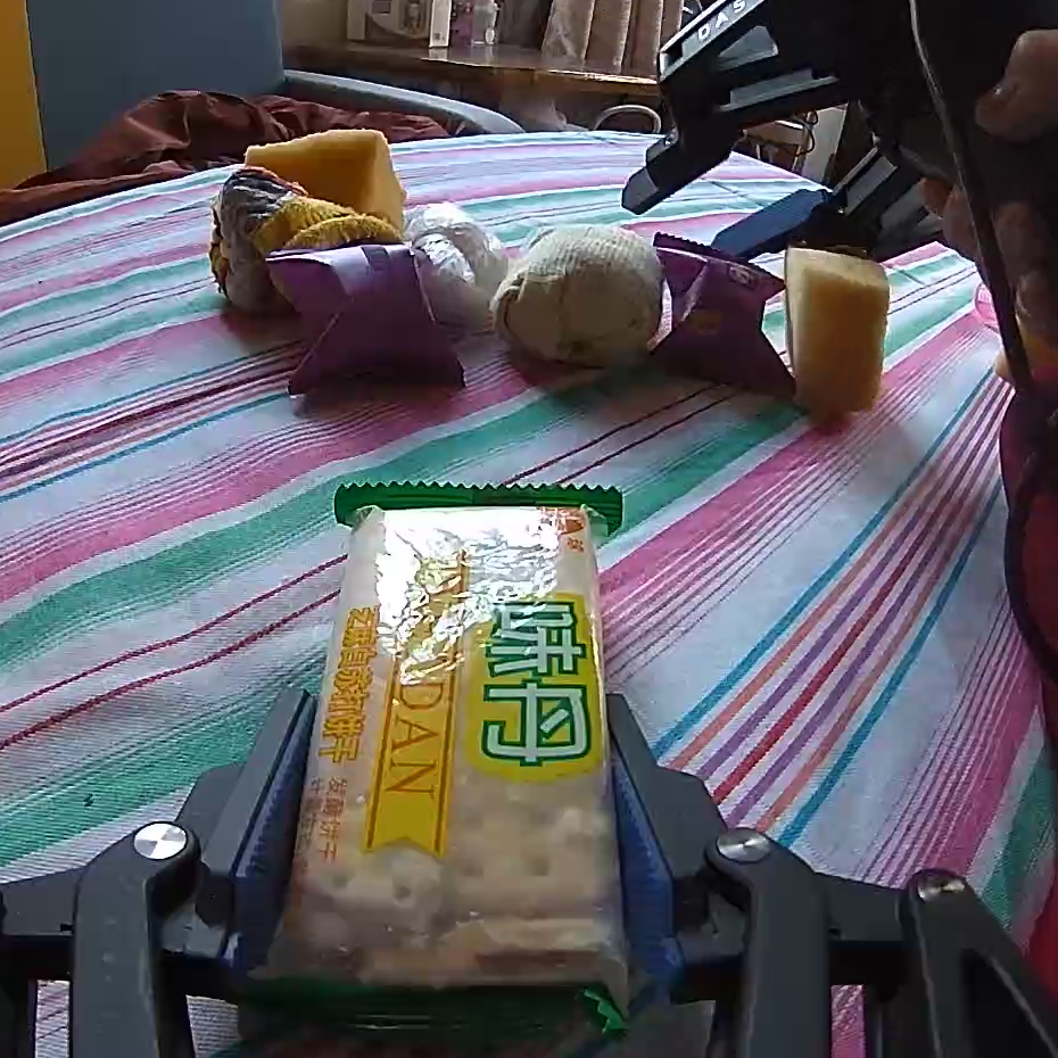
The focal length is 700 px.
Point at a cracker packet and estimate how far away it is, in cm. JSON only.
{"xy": [455, 841], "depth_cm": 8.8}
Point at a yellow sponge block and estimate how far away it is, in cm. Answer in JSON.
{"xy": [835, 291], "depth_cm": 19.9}
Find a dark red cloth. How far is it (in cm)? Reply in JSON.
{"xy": [171, 137], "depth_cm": 51.1}
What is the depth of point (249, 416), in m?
0.198
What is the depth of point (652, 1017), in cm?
8.8
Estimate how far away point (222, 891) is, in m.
0.069
